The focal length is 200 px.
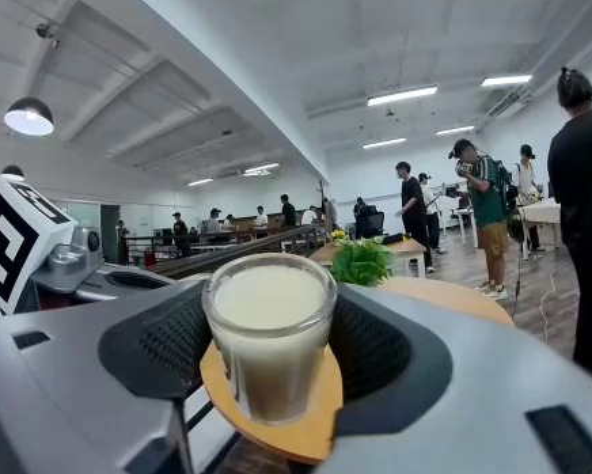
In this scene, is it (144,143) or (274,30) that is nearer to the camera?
(274,30)

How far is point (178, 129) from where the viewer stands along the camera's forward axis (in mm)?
3836

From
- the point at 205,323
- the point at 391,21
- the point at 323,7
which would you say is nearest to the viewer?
the point at 205,323

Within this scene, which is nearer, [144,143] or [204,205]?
[144,143]

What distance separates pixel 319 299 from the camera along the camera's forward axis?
0.288ft

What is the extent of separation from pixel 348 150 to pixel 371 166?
842mm

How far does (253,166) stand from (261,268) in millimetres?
5846

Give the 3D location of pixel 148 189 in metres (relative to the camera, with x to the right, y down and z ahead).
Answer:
(-4.627, -1.308, 5.399)

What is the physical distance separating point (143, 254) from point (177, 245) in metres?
1.29

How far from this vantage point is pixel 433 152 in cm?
532.5

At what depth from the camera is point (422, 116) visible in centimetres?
463.1

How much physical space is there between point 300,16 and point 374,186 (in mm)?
4806

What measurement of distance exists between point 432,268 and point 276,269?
12.504 ft

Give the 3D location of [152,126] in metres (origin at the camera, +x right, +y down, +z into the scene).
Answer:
(-3.249, -2.354, 3.524)

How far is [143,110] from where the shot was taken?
9.466 ft

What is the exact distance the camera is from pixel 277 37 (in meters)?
1.96

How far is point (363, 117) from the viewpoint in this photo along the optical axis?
4.46m

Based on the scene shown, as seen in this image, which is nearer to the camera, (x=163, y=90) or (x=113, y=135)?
(x=163, y=90)

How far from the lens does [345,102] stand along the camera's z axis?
3.74 meters

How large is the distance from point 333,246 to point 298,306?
231.1 centimetres

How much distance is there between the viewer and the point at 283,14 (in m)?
1.58

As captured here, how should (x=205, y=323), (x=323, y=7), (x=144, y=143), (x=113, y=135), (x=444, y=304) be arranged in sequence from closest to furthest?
(x=205, y=323) < (x=444, y=304) < (x=323, y=7) < (x=113, y=135) < (x=144, y=143)

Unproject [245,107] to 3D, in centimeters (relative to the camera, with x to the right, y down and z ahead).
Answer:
(-45.2, -115.0, 156.6)
